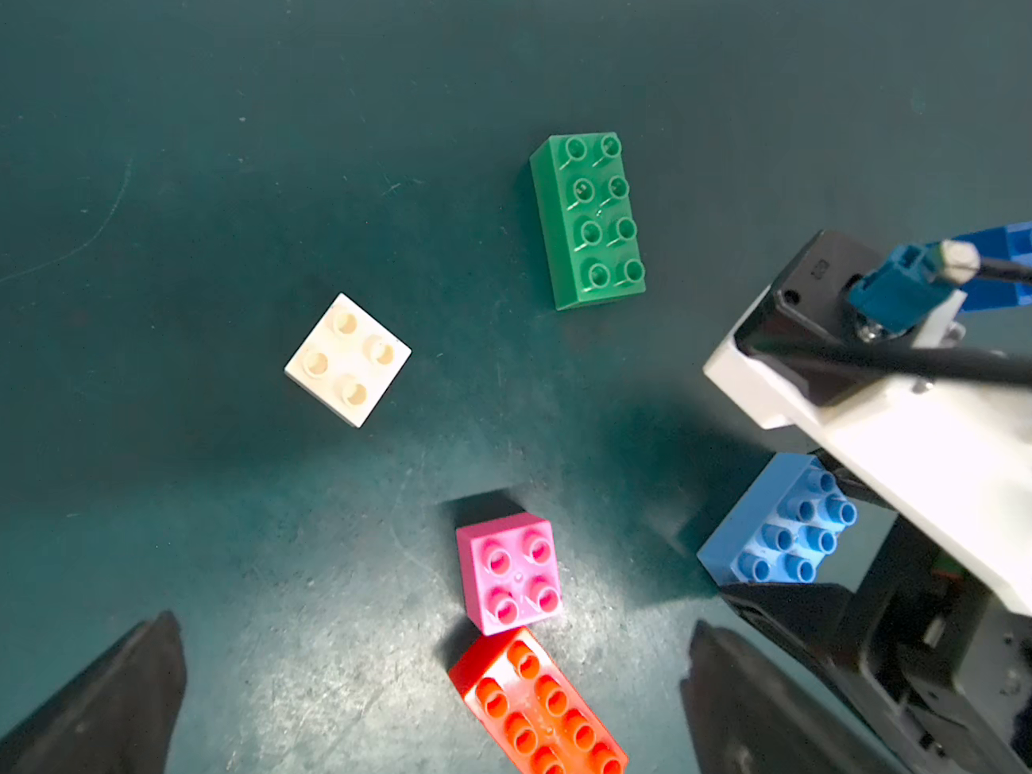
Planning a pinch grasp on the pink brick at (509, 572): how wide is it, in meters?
My estimate is 0.035m.
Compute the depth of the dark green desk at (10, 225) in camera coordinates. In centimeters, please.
I'd say 17.5cm.
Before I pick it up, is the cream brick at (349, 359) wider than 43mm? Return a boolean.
False
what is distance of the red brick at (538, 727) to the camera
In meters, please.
Somewhere near 0.188m.
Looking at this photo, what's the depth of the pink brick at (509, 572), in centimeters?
Looks like 18.9cm.
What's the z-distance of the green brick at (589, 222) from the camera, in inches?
Approximately 8.2in.
